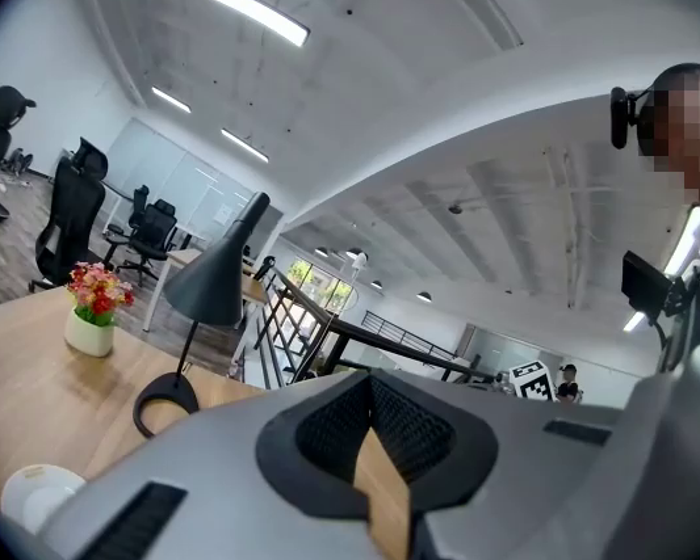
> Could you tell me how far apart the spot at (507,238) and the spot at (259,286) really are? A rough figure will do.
Around 429 centimetres, point to point.
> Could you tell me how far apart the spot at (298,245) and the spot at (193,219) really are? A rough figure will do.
Around 423 centimetres, point to point.
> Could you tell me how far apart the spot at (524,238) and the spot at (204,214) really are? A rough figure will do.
Around 709 centimetres, point to point.
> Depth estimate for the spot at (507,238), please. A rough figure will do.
308 centimetres or so.
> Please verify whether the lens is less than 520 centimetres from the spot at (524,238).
Yes
